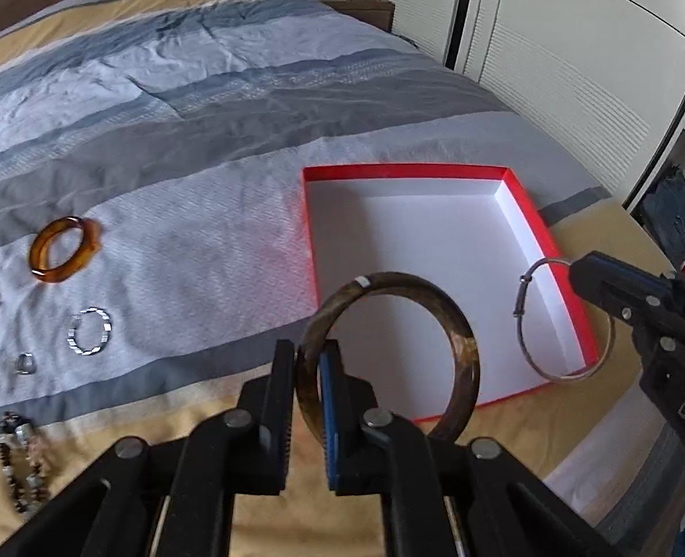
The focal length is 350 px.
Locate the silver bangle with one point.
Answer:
[526,330]

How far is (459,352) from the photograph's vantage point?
0.436ft

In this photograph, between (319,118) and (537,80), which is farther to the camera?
(537,80)

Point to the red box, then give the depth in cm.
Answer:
(543, 227), 27.6 cm

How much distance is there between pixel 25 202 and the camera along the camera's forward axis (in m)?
0.279

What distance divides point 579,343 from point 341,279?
0.664 feet

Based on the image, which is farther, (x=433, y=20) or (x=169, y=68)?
(x=433, y=20)

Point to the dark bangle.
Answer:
(451, 319)

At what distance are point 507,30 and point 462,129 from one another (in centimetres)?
96.9

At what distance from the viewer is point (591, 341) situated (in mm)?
220

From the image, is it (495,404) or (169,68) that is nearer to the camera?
(495,404)

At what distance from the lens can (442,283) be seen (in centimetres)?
27.9

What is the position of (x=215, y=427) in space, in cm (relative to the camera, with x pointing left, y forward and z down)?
(2.7, 6.8, 3.3)

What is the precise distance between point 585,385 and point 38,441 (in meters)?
0.424

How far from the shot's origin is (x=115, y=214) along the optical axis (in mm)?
281

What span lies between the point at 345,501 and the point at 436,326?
5.52 inches

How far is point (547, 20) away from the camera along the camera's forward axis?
0.775 metres

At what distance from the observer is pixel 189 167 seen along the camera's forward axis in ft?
1.060

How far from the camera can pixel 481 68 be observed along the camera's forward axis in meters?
1.139

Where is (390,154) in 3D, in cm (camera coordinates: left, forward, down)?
(-5.3, 35.7, -13.0)
